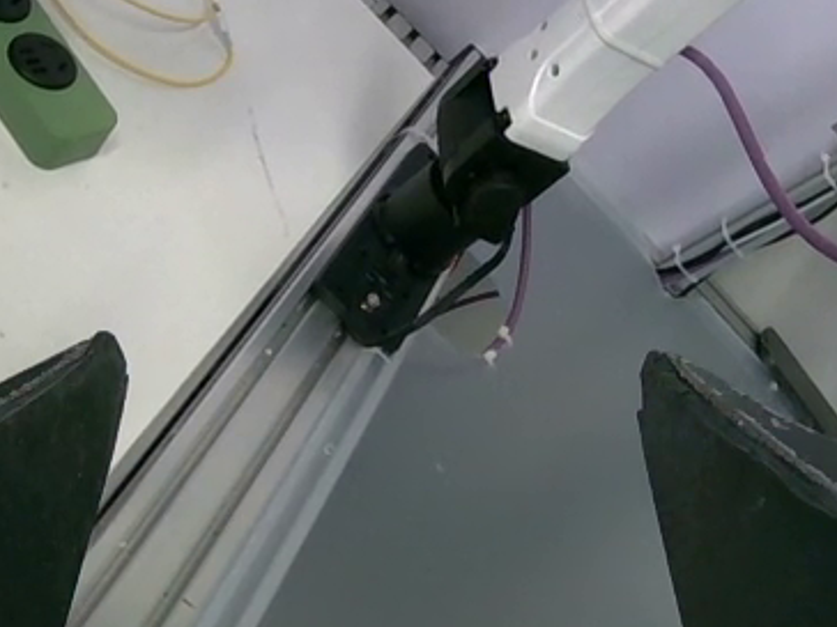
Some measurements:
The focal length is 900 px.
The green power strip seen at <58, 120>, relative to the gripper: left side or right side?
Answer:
left
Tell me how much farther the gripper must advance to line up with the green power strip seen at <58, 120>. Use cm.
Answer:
27.5cm
